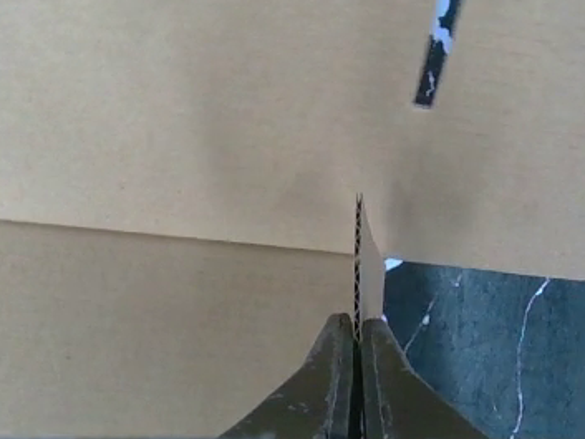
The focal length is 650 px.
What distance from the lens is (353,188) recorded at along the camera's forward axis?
17.7 centimetres

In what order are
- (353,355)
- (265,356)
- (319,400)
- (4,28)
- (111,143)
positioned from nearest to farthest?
(319,400) → (353,355) → (4,28) → (111,143) → (265,356)

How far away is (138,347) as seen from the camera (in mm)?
202

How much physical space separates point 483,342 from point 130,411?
0.107 m

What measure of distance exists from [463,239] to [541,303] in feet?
0.102

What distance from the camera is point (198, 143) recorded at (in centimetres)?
17.1

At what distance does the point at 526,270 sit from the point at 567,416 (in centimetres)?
4.6

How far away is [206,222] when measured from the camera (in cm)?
19.9

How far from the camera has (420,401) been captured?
94mm

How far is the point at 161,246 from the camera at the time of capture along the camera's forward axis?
20.8cm

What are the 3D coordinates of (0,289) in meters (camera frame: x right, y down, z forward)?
(-0.089, 0.022, 0.208)

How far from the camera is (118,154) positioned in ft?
0.587

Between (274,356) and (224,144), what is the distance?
66 millimetres

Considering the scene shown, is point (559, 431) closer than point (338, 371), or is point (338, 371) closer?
point (338, 371)

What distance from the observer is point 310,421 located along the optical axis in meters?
0.086

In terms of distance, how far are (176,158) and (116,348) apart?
2.56 inches

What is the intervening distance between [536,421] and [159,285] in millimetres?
122

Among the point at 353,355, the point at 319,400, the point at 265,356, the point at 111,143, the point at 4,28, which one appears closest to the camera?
the point at 319,400

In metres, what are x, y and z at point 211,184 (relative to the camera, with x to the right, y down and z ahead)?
(-0.022, -0.009, 0.184)

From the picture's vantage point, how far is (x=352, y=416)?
9.0cm

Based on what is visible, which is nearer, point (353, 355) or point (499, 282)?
point (353, 355)

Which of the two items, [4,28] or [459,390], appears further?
[459,390]

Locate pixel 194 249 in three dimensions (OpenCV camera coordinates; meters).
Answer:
(-0.030, 0.009, 0.206)
